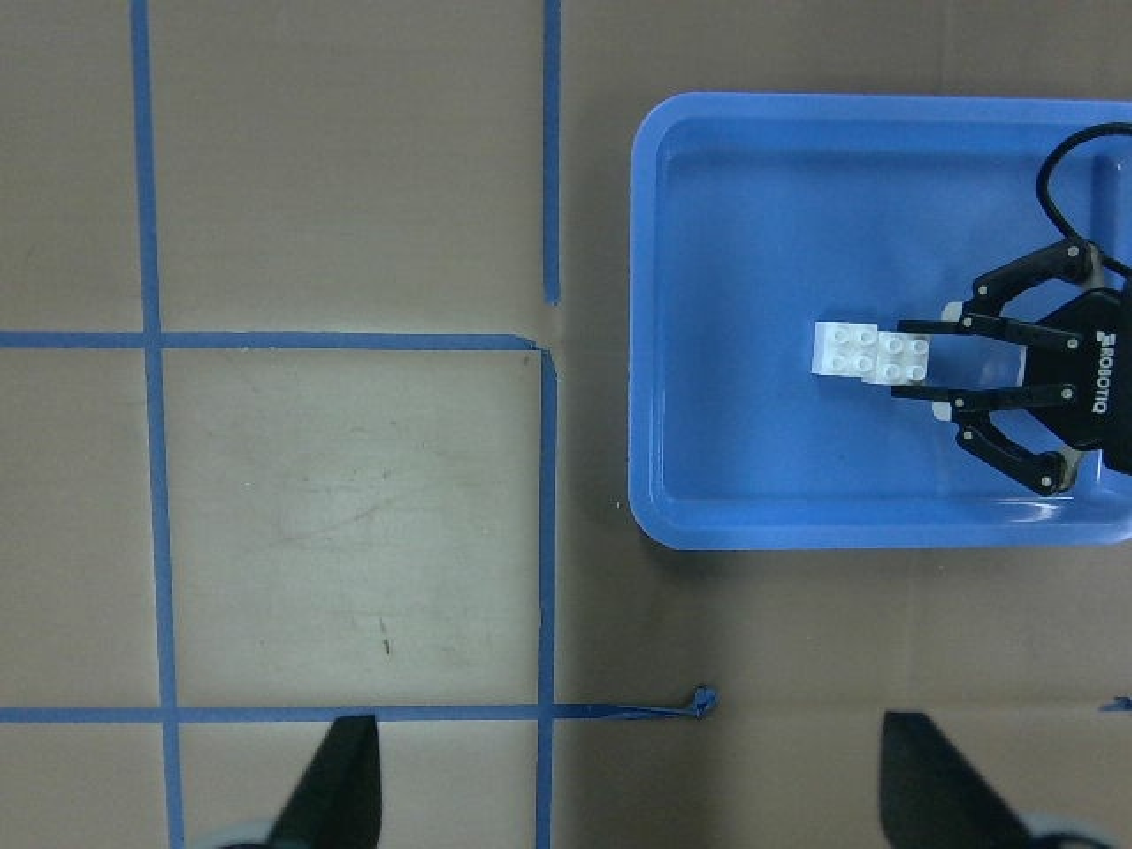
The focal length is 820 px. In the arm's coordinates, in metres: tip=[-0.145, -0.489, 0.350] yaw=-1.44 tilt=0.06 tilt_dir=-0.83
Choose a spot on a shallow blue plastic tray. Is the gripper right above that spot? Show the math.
Shallow blue plastic tray: at (743, 264)
Spot straight below the gripper: (564, 476)
Gap right in the picture: about 0.113 m
Gap up in the picture: about 0.130 m
Picture right, in the arm's axes = (cos(yaw), sin(yaw)) = (cos(-1.44), sin(-1.44)) = (0.130, -0.991)
Picture up, in the arm's axes = (-sin(yaw), cos(yaw)) = (0.991, 0.130)
Move = gap right * picture right + gap up * picture up = 0.113 * (0.130, -0.991) + 0.130 * (0.991, 0.130) = (0.144, -0.095) m
Goal = tip + move = (-0.145, -0.489) + (0.144, -0.095) = (-0.001, -0.584) m
Distance to move = sqrt(0.144^2 + (-0.095)^2) = 0.173 m
Lined up (within 0.02 m)? 0.173 >= 0.02, so no
